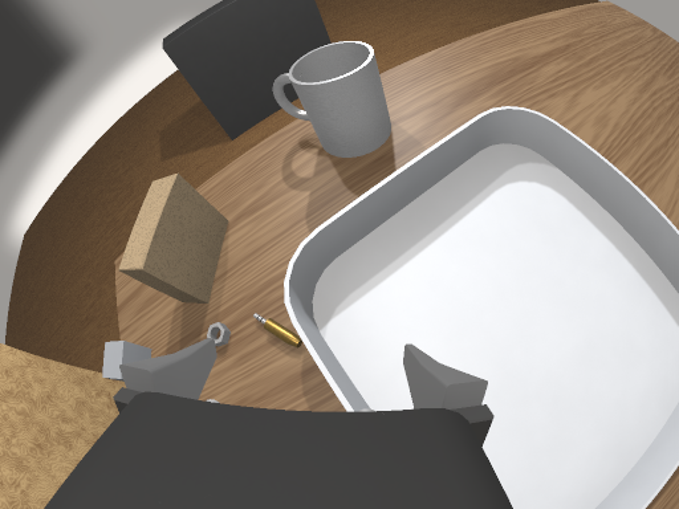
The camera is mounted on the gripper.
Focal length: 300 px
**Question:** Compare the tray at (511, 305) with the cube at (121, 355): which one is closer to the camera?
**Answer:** Closer: the tray

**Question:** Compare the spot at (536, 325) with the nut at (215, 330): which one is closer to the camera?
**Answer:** Closer: the spot at (536, 325)

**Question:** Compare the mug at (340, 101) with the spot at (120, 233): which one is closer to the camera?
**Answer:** Closer: the mug at (340, 101)

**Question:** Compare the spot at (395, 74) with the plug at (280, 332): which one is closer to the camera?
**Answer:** Closer: the plug at (280, 332)

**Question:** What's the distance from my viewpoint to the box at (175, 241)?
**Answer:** The depth is 20.0 centimeters.

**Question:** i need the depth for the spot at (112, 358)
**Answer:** Roughly 20.0 centimeters from the viewpoint.

